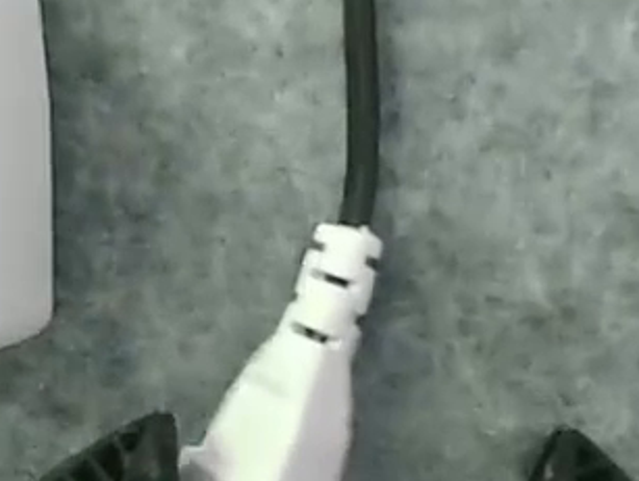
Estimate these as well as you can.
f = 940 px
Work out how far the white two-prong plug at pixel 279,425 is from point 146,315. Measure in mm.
28
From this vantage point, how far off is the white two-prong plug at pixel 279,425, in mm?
110
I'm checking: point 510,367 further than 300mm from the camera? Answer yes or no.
no
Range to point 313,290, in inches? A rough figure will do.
4
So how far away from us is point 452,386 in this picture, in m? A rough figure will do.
0.12
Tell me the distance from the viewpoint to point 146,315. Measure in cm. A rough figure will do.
13
